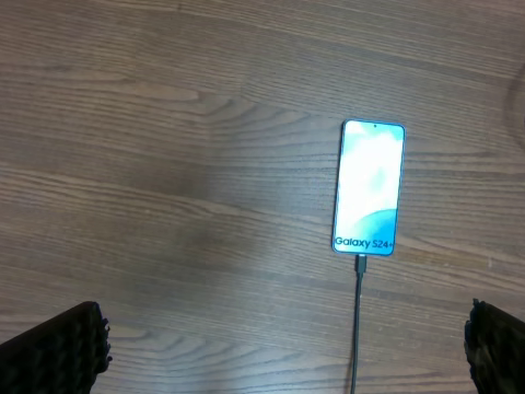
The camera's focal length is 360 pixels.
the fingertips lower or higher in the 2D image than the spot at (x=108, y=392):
Higher.
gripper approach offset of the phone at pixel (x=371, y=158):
0.328 metres.
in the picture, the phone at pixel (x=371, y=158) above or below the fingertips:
Above.
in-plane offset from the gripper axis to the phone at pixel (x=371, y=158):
Right 0.112 metres, down 0.071 metres.
